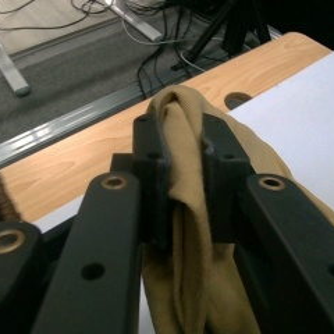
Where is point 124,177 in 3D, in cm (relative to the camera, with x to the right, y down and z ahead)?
(-1.1, 0.3, 8.0)

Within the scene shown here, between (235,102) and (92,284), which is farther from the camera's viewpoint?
(235,102)

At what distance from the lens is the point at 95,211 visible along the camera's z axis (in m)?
0.07

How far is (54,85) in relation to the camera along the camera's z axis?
4.622 ft

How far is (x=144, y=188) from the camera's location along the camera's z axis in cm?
8.5

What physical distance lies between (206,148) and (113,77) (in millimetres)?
1474

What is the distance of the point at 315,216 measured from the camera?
67mm

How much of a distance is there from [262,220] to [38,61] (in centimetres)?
168.6

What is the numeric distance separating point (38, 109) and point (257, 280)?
54.97 inches

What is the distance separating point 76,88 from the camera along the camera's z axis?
4.611 feet

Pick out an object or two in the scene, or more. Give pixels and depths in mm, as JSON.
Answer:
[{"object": "tan cloth", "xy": [188, 230], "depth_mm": 85}]

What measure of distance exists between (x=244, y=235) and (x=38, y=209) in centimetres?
30.3

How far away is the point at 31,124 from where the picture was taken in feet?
4.10

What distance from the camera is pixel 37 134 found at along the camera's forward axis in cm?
122.2

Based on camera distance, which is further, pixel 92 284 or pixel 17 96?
pixel 17 96

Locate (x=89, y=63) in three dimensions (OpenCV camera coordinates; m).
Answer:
(-0.396, -0.531, 1.529)

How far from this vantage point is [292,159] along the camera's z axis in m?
0.38

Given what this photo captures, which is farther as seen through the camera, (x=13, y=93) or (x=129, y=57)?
(x=129, y=57)
